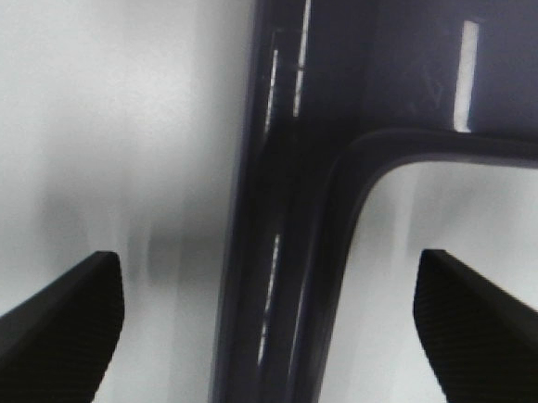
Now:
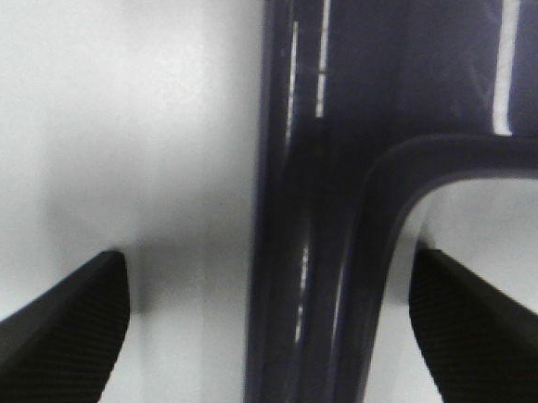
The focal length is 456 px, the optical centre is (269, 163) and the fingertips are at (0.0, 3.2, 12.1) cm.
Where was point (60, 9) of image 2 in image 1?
[59, 12]
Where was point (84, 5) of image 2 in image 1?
[82, 9]
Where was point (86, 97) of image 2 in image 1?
[81, 97]
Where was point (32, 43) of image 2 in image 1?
[31, 42]
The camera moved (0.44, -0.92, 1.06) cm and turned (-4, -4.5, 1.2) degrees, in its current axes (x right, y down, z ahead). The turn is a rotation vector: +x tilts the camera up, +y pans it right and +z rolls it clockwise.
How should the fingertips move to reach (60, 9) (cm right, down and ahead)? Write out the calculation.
Match in image 1: (59, 12)
Lens distortion: small
Without the rotation = (59, 12) rotated by (4, 4.5, -1.2) degrees = (93, -14)
Shift in x = 93 - 60 = 33 px
Pixels from centre = 93 - 269 = -176 px
Depth = (focal length × move right - pixels from centre × move ahead) / shift = (456 × 0.44 - (-176) × 1.06) / 33 = (200.64 - (-186.56)) / 33 = 387.2 / 33 = 11.7 cm
Right of the camera = (x - centre x) × depth / focal length = (60 - 269) × 11.7 / 456 = -5.4 cm
Down from the camera = (y - centre y) × depth / focal length = (9 - 163) × 11.7 / 456 = -4.0 cm
Offset = (right, down, depth) - fingertips = (-5.4, -4.0, 11.7) - (0.0, 3.2, 12.1) = (-5.4, -7.2, -0.4) cm
Would the fingertips close on that exact spot? no
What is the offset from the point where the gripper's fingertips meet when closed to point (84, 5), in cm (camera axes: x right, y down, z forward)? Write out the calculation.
Match in image 1: (82, 9)
Lens distortion: small
Without the rotation = (82, 9) rotated by (4, 4.5, -1.2) degrees = (115, -19)
Shift in x = 115 - 84 = 31 px
Pixels from centre = 115 - 269 = -154 px
Depth = (focal length × move right - pixels from centre × move ahead) / shift = (456 × 0.44 - (-154) × 1.06) / 31 = (200.64 - (-163.24)) / 31 = 363.88 / 31 = 11.7 cm
Right of the camera = (x - centre x) × depth / focal length = (84 - 269) × 11.7 / 456 = -4.7 cm
Down from the camera = (y - centre y) × depth / focal length = (5 - 163) × 11.7 / 456 = -4.1 cm
Offset = (right, down, depth) - fingertips = (-4.7, -4.1, 11.7) - (0.0, 3.2, 12.1) = (-4.7, -7.3, -0.4) cm
Would the fingertips close on that exact spot? no
